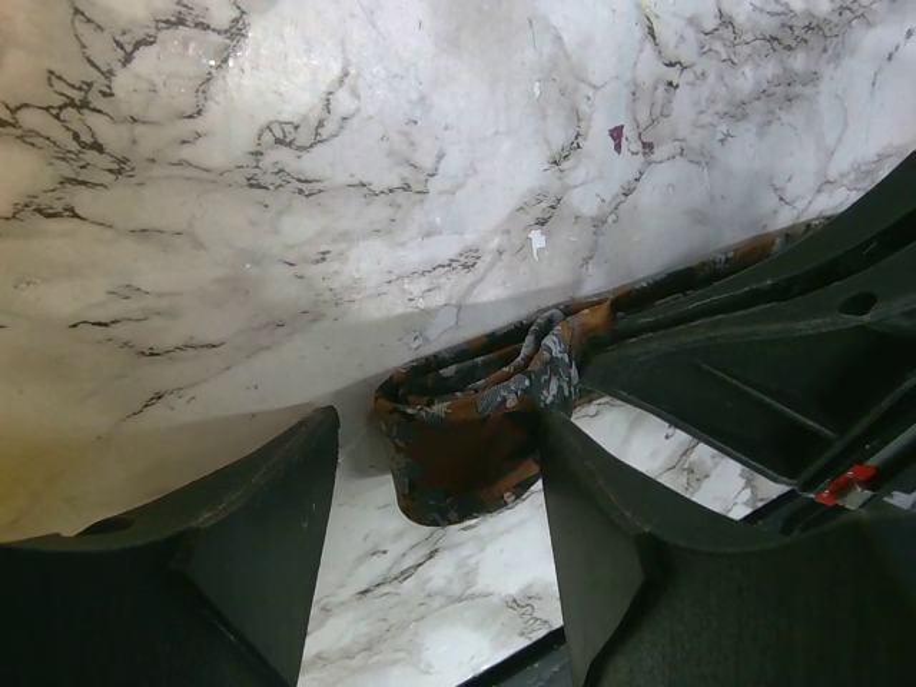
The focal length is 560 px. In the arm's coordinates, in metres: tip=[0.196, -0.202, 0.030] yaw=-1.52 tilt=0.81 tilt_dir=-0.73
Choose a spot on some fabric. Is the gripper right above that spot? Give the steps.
Fabric: at (460, 411)
Spot straight below the gripper: (437, 421)
Offset right in the picture ≈ -0.001 m
Offset up in the picture ≈ 0.007 m
Picture right, in the arm's axes = (cos(yaw), sin(yaw)) = (cos(-1.52), sin(-1.52)) = (0.051, -0.999)
Picture up, in the arm's axes = (-sin(yaw), cos(yaw)) = (0.999, 0.051)
Move = offset right × picture right + offset up × picture up = -0.001 × (0.051, -0.999) + 0.007 × (0.999, 0.051) = (0.007, 0.001) m
Goal = tip + move = (0.196, -0.202) + (0.007, 0.001) = (0.203, -0.201) m
Distance to move = √(0.007² + 0.001²) = 0.007 m
Lined up (within 0.02 m)? 0.007 < 0.02, so yes
